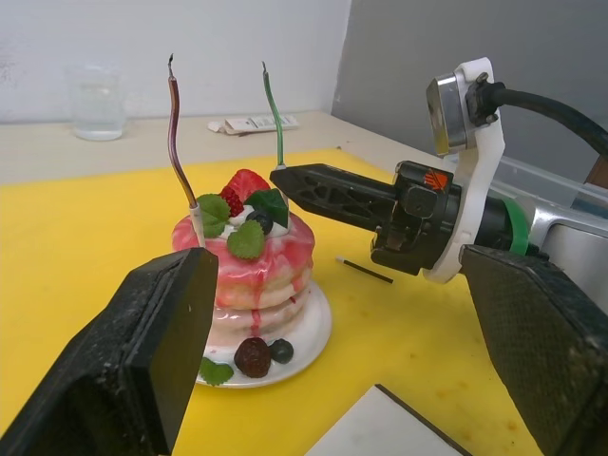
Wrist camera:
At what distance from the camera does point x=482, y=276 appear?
0.091 m
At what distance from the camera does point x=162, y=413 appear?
0.060 m
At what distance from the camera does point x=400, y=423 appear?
0.191 m
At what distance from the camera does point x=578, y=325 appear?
0.061 m
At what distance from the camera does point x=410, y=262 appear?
0.212 m
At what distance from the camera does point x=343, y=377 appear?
0.220 m
